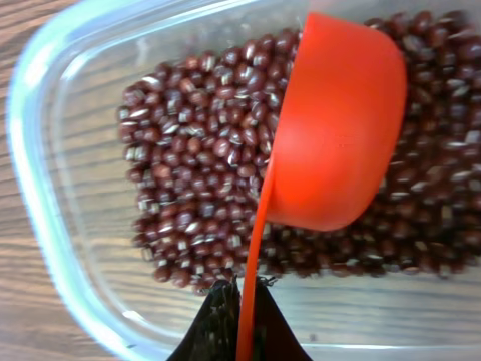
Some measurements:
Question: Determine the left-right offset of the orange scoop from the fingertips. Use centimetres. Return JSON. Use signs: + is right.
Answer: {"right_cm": 2.6}

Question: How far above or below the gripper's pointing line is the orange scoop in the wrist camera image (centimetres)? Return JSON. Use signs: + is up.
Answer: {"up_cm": 5.2}

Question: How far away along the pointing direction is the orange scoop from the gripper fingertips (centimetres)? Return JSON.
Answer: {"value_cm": 1.7}

